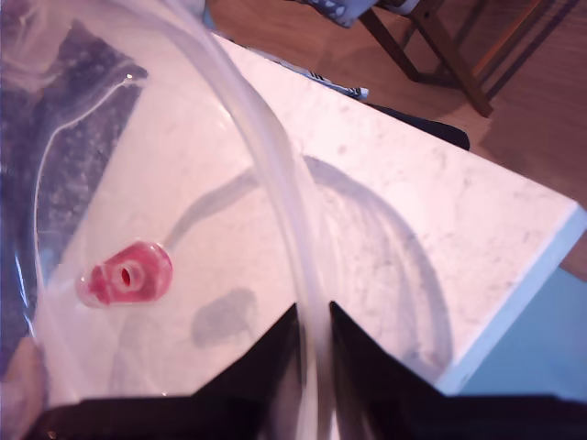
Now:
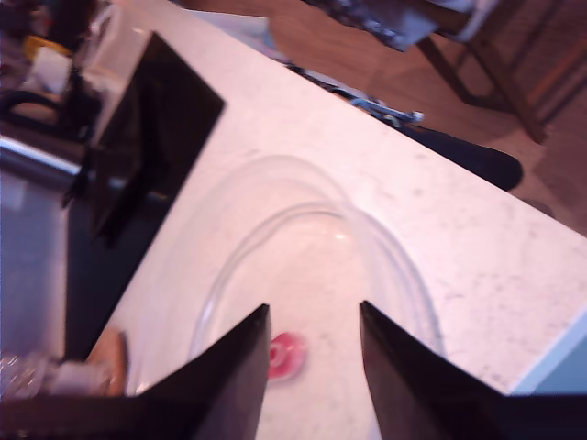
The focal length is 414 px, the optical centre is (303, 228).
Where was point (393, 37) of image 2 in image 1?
[334, 8]
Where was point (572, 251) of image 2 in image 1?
[512, 197]
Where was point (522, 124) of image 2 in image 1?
[469, 98]
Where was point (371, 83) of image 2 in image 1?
[320, 64]
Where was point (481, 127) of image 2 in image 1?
[429, 105]
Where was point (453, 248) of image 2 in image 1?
[381, 209]
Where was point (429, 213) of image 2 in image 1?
[354, 171]
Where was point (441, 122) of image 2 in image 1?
[391, 101]
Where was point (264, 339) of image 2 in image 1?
on the gripper
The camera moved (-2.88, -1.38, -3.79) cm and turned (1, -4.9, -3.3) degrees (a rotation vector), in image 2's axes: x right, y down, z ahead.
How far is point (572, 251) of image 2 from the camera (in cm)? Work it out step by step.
Match in image 1: (512, 197)
Lens distortion: small
Corrected for the turn = (512, 197) rotated by (-1, 4.9, 3.3) degrees = (560, 217)
Parallax in y = 217 - 251 = -34 px
Pixels from centre = 217 - 228 = -11 px
Depth = (focal length × move down - pixels from centre × move ahead) / parallax = (414 × (-1.38) - (-11) × (-3.79)) / (-34) = (-571.32 - 41.69) / (-34) = -613.01 / (-34) = 18.0 cm
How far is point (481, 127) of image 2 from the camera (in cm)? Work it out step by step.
Match in image 1: (429, 105)
Lens distortion: small
Corrected for the turn = (429, 105) rotated by (-1, 4.9, 3.3) degrees = (475, 118)
Parallax in y = 118 - 127 = -9 px, too small to triangulate
Depth by eye ≈ 100.2 cm
